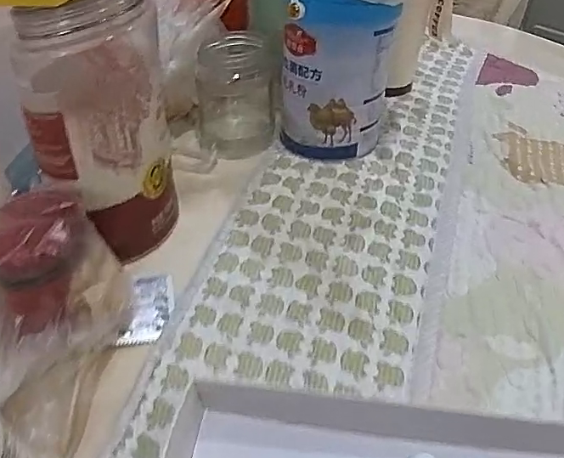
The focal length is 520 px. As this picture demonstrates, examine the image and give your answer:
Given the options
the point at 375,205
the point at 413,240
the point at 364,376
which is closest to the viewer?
the point at 364,376

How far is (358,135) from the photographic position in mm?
485

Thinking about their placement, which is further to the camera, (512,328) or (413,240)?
(413,240)

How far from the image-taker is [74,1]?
283 mm

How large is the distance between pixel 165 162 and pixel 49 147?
96 millimetres

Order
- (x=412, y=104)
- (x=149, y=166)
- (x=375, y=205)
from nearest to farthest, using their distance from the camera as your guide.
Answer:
(x=149, y=166) → (x=375, y=205) → (x=412, y=104)

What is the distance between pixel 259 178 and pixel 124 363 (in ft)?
0.689

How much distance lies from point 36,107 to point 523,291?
1.252 ft

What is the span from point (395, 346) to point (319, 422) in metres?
0.081

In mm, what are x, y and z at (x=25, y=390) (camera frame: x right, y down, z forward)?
(-172, 90, 299)

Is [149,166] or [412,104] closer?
[149,166]

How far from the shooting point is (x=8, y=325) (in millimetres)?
302

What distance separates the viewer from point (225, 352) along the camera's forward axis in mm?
340

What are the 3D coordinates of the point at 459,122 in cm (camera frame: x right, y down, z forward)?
(19.1, -12.4, 55.7)

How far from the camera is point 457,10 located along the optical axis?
4.281ft

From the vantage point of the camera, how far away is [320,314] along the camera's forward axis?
0.360 metres

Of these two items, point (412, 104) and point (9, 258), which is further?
point (412, 104)

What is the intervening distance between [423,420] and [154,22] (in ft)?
1.029

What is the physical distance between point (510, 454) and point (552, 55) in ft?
2.350

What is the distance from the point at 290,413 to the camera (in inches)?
11.44

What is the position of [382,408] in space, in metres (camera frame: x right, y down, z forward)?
(0.054, 0.099, 0.274)

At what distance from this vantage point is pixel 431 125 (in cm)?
55.0

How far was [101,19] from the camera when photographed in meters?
0.301
